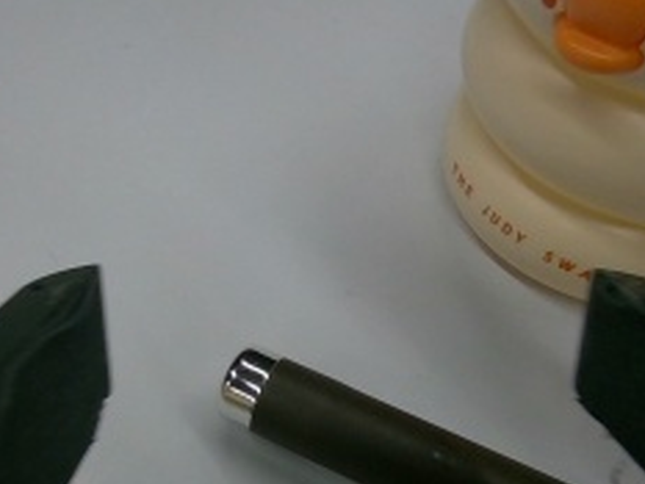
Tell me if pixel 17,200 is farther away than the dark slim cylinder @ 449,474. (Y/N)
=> Y.
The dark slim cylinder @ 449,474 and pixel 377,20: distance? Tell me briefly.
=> Straight line: 19.9 centimetres.
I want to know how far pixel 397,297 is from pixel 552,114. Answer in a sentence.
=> That's roughly 6.6 centimetres.
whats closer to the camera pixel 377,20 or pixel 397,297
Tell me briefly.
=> Looks like pixel 397,297.
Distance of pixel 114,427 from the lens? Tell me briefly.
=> 14.8 centimetres or so.
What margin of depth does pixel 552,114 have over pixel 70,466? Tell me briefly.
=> Close to 6.0 centimetres.
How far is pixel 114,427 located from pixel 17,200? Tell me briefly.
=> 9.3 centimetres or so.
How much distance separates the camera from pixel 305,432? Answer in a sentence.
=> The depth is 13.1 centimetres.
